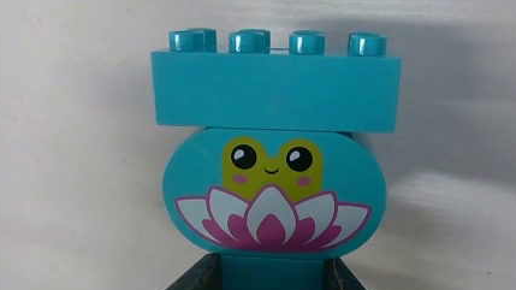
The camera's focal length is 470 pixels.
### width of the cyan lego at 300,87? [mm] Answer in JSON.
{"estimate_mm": 20}

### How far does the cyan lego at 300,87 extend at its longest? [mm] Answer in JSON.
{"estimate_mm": 63}

